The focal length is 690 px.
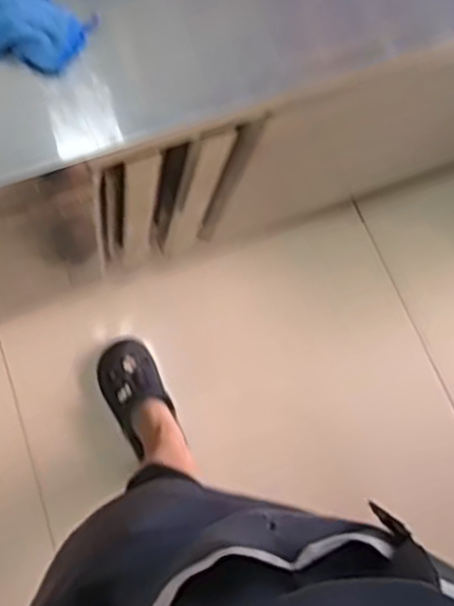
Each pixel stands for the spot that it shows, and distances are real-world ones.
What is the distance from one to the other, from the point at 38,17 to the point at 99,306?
2.842 ft

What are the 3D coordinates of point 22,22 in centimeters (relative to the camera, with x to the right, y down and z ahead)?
(-19.7, -27.2, 61.3)

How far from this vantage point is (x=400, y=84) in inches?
59.48

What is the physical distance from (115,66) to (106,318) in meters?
0.551

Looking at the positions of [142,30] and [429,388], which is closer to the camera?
[142,30]

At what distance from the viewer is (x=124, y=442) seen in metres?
1.403

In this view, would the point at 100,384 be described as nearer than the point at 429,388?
Yes

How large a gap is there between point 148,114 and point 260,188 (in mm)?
309

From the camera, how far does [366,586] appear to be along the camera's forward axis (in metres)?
0.417

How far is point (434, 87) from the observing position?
1.523m

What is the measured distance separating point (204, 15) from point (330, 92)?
0.334m

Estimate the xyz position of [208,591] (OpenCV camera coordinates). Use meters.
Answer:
(-0.018, 0.182, 0.497)

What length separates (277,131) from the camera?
154.0 cm

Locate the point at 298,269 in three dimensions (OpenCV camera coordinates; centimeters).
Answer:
(15.4, -8.8, 163.3)

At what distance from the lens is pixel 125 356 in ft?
4.490

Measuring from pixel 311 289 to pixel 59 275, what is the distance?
0.582 m

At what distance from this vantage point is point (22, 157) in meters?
1.386

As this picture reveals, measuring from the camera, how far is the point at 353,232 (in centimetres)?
158.1

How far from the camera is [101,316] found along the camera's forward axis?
1432mm

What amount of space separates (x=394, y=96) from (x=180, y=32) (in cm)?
48.9
